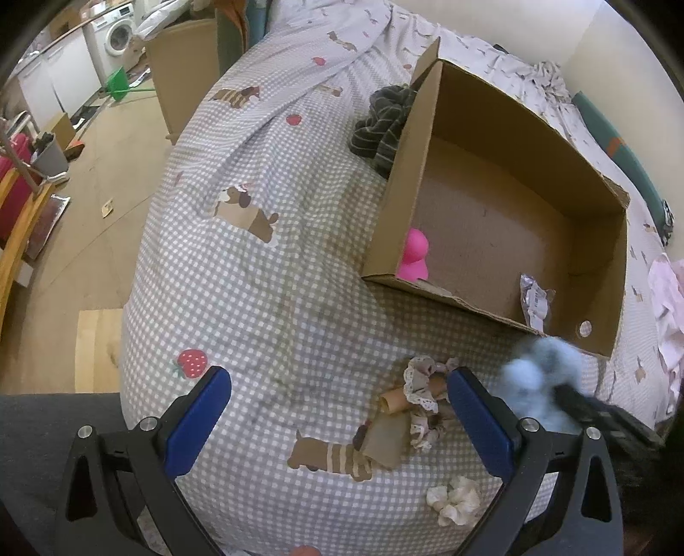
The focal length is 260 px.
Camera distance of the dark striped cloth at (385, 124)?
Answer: It's 24.5 centimetres away.
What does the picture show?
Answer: Two grippers with blue pads reach over a checked cloth printed with dogs and strawberries, where an open cardboard box and some small fabric items lie.
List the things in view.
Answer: An open cardboard box, a pink object, a crumpled clear wrapper, a dark striped cloth, scrunchie-like fabric items, a blurry pale blue item, a patterned cloth, two grippers and a washing machine in the background.
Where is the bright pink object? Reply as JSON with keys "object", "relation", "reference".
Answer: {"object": "bright pink object", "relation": "in", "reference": "cardboard box"}
